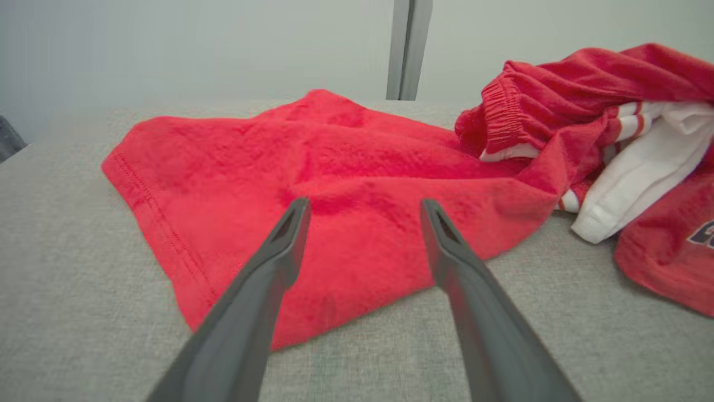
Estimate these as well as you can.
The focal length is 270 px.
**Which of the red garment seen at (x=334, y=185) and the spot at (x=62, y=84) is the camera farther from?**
spot at (x=62, y=84)

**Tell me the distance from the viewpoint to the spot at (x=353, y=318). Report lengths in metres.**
0.149

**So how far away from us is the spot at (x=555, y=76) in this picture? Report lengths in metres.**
0.179

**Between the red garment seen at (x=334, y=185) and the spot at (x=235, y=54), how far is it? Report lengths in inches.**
21.5

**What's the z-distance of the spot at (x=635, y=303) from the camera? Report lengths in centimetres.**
15.7

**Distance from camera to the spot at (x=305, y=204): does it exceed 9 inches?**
no

